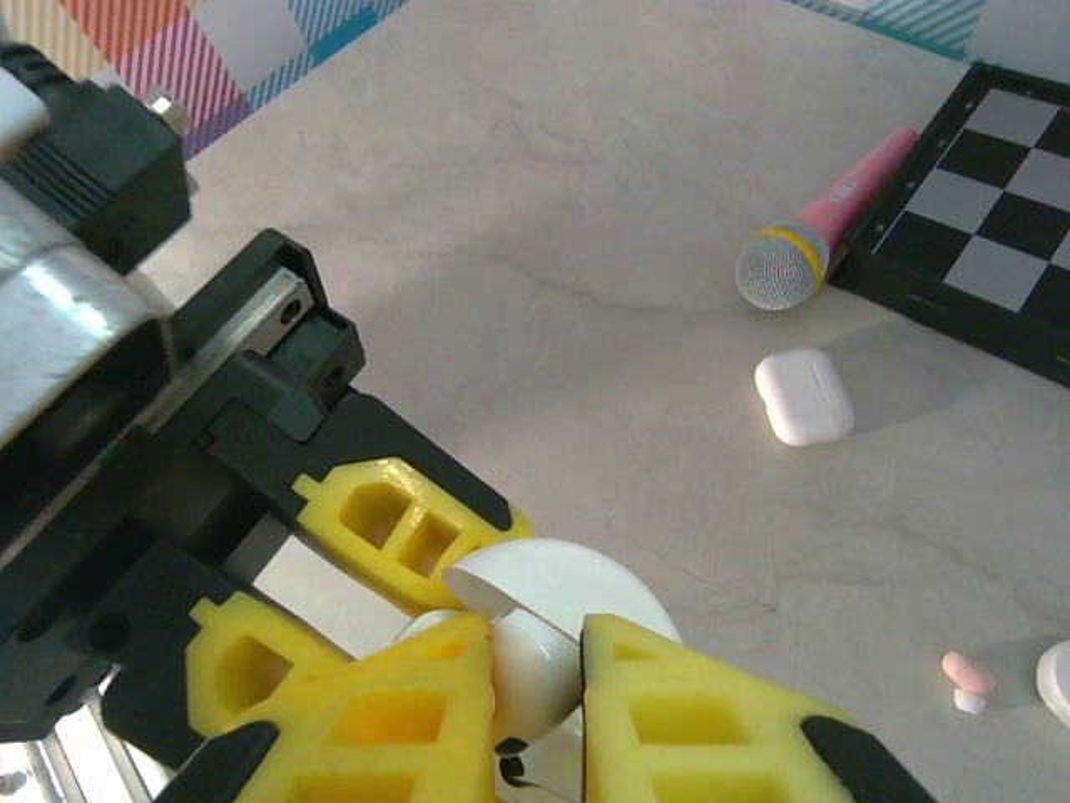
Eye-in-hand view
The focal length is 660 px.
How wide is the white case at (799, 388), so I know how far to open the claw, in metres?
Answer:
About 0.044 metres across.
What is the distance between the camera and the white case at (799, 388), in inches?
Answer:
Around 14.7 inches.
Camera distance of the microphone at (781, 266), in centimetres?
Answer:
Somewhere near 39.1 centimetres.
